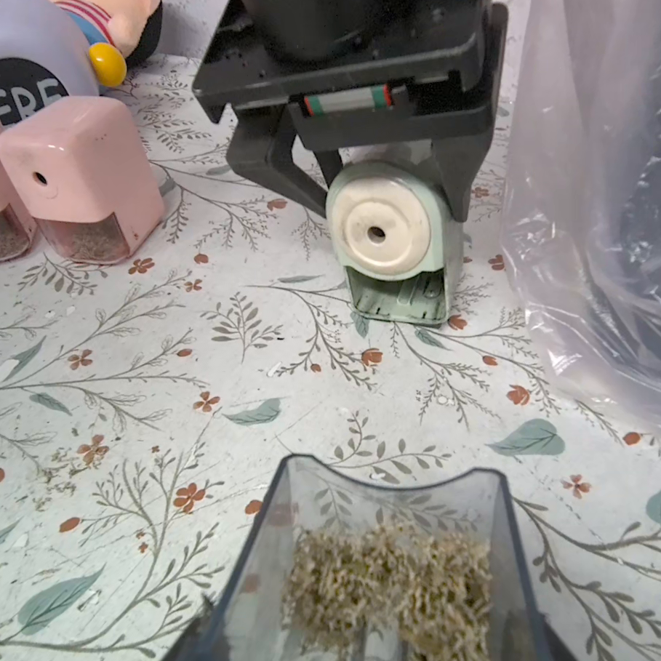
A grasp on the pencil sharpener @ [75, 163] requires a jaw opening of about 78 millimetres.
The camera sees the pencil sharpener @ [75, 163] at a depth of 282 millimetres.
